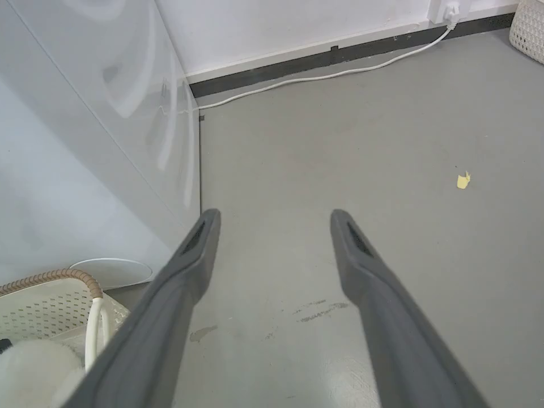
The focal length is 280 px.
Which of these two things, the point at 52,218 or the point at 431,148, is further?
the point at 431,148

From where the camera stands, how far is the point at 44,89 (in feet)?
0.65

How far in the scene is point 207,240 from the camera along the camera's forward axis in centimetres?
9.0

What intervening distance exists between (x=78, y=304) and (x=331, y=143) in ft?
1.80

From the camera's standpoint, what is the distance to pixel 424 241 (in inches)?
18.26

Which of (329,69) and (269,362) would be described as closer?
(269,362)

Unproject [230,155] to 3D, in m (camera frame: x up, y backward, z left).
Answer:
(0.114, -0.639, 0.098)

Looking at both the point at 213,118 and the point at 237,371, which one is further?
the point at 213,118

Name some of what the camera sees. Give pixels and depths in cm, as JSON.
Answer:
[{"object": "wall", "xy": [314, 26], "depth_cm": 66.6}, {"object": "yellow scrap", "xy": [464, 179], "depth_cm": 51.7}]

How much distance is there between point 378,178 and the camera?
54.5 cm

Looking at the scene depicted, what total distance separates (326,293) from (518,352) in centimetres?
26.2

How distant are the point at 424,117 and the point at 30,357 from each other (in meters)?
0.81

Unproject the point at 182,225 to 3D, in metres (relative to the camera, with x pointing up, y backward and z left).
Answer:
(-0.033, -0.422, 0.139)

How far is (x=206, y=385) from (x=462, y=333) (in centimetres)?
36.6

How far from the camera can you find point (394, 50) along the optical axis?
74.1cm

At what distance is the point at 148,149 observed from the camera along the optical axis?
361 mm

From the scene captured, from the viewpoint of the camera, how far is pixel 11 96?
0.576 feet

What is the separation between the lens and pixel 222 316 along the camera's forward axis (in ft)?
1.45
